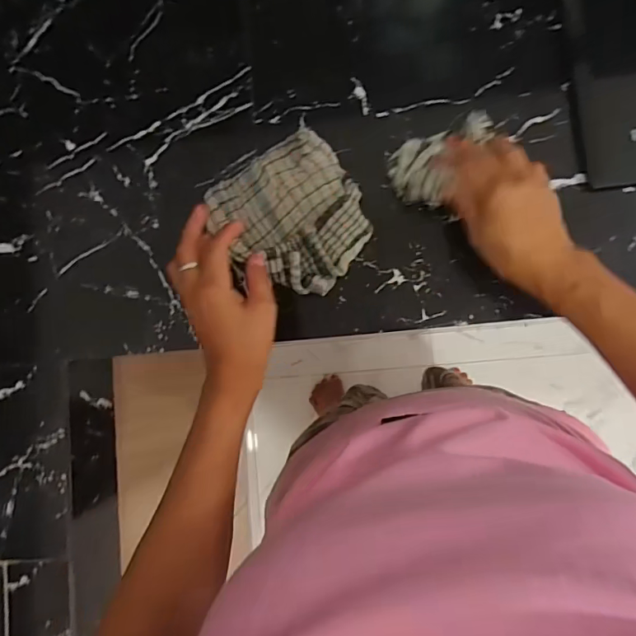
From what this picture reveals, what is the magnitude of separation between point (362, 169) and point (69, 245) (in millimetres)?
318

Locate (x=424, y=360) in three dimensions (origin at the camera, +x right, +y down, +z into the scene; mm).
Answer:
(281, 112, 1232)

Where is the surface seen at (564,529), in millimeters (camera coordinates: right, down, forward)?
(100, 86, 190)

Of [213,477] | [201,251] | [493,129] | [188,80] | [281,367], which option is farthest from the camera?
[281,367]

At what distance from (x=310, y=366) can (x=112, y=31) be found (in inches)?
35.00

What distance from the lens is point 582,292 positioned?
342mm

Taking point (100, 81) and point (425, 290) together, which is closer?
point (425, 290)

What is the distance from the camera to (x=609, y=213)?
43.3 centimetres

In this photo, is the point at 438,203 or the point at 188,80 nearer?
the point at 438,203

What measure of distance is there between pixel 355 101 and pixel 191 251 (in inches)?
9.12

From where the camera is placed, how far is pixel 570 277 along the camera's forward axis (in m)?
0.348

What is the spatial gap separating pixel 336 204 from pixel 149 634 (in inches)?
14.26

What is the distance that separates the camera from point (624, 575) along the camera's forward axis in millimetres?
165

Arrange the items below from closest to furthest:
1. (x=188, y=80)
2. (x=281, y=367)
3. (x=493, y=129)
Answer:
(x=493, y=129) < (x=188, y=80) < (x=281, y=367)

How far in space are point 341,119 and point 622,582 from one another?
0.434 metres

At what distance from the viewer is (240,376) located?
1.225 ft

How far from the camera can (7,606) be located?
47.1 centimetres

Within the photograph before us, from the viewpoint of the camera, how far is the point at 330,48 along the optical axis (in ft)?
1.570

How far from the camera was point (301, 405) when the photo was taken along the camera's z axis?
1251 millimetres

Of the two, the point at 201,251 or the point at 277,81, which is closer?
the point at 201,251

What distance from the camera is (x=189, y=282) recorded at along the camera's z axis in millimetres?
384

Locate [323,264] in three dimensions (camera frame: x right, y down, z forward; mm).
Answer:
(5, -52, 446)

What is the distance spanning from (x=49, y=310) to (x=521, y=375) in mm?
1090
